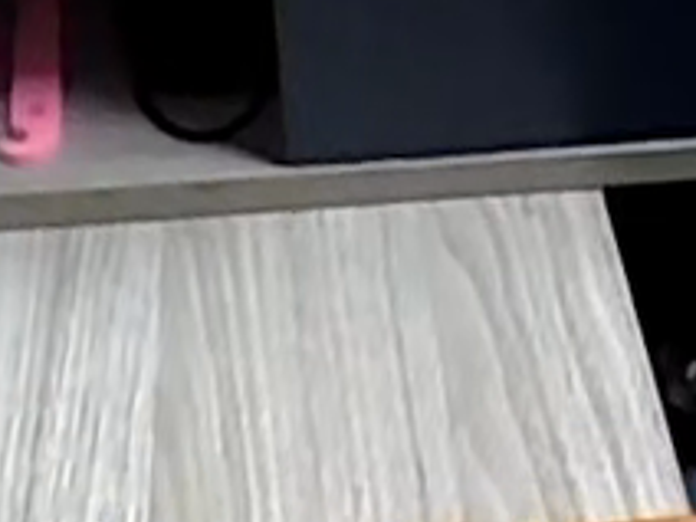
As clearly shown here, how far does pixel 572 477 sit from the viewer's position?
0.54 metres

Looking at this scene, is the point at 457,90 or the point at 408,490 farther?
the point at 457,90

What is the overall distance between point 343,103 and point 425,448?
0.14 metres

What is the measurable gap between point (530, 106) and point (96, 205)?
15.1 cm

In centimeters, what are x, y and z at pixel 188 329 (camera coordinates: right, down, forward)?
(-5.0, 2.2, 59.7)

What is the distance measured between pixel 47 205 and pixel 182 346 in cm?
8.9

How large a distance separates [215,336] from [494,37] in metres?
0.14

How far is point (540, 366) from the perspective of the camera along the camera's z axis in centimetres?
57.7

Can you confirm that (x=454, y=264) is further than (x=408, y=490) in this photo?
Yes

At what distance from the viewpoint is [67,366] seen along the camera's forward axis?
1.912 feet

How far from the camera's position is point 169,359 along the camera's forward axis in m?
0.58

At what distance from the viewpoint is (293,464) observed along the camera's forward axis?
0.54 meters

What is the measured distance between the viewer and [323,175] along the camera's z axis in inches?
25.34

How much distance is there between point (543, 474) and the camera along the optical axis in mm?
534

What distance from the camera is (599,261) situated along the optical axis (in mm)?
618

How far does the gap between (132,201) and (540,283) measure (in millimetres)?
142

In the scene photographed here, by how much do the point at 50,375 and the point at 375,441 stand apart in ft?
0.34

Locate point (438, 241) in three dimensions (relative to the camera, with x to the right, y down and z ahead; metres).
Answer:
(0.030, -0.007, 0.630)

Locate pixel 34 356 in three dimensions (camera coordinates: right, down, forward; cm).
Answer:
(-9.7, 2.9, 59.0)

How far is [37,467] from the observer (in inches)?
21.45
